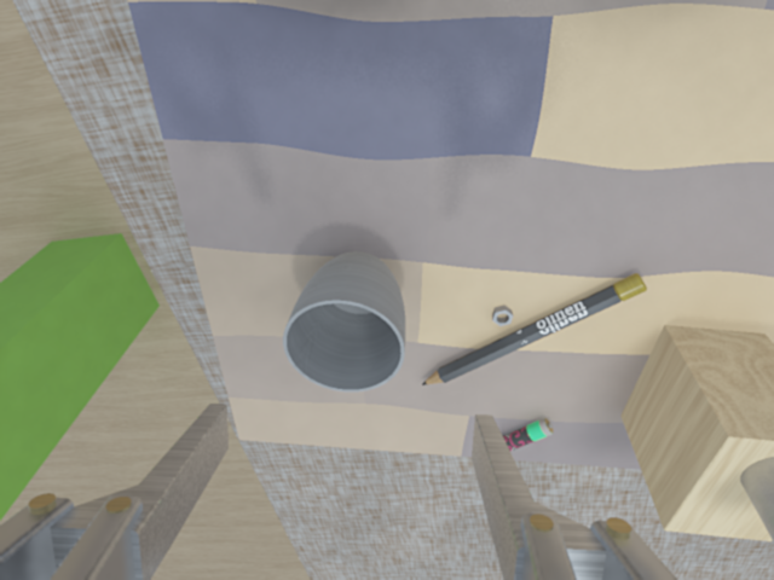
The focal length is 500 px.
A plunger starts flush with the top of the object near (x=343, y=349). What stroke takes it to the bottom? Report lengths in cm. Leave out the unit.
4.9

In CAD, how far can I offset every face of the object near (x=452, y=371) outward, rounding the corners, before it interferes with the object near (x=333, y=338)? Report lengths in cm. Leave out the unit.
4.9

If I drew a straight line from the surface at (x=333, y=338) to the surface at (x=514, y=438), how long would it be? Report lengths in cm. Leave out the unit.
14.0

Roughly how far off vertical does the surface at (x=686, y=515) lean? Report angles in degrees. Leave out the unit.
90

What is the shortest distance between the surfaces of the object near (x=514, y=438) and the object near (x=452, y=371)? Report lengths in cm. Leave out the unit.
6.2

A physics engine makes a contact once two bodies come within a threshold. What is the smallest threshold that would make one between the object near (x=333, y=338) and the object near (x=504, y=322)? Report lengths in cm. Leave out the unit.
5.1

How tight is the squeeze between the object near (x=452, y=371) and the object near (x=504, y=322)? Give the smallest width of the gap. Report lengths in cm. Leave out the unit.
0.7

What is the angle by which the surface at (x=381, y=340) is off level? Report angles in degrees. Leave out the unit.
81

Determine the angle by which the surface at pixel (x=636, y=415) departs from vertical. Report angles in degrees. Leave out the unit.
0

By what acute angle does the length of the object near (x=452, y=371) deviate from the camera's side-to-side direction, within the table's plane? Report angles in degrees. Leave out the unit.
38

